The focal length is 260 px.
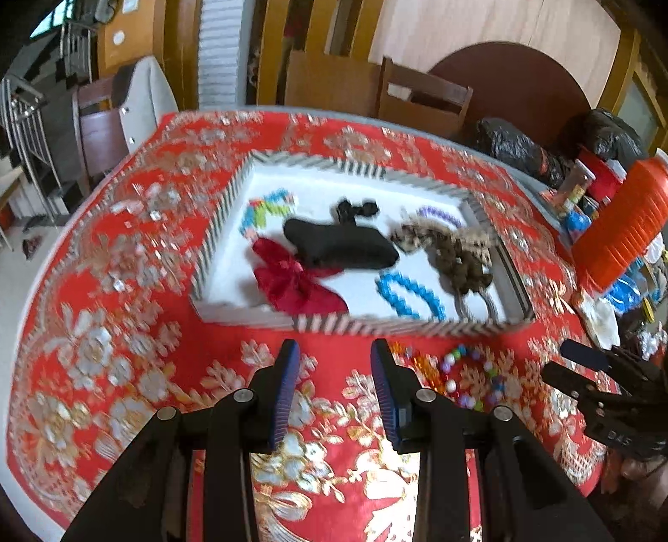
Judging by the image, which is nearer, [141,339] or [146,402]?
[146,402]

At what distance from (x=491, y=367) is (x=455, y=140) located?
3.300 ft

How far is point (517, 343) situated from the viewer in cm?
23.5

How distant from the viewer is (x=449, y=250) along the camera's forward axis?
0.27 meters

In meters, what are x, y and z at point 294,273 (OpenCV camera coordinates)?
(-0.028, 0.002, 0.188)

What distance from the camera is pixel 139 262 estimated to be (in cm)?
21.7

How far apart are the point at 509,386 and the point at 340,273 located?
0.687 feet

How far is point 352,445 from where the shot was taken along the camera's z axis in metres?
0.16

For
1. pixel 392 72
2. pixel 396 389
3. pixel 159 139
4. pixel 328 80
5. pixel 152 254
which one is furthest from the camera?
pixel 328 80

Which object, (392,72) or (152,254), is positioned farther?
(392,72)

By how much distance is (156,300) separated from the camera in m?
0.20

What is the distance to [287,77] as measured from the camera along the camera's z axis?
80.3 centimetres

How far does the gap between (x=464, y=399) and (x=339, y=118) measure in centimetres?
58.3

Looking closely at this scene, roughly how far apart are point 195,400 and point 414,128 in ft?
3.46

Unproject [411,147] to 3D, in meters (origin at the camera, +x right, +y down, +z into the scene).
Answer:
(0.164, -0.267, 0.499)

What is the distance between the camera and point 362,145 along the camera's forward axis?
1.494 ft

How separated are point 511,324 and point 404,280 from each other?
0.392 ft

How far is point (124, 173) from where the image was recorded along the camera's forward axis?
30.7cm

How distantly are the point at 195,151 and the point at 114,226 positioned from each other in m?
0.20

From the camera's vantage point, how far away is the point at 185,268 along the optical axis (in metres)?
0.22

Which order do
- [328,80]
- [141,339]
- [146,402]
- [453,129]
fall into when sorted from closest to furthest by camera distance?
[146,402] → [141,339] → [328,80] → [453,129]

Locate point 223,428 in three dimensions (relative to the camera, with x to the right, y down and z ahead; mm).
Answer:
(-32, 44, 59)

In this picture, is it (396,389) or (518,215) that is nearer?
(396,389)
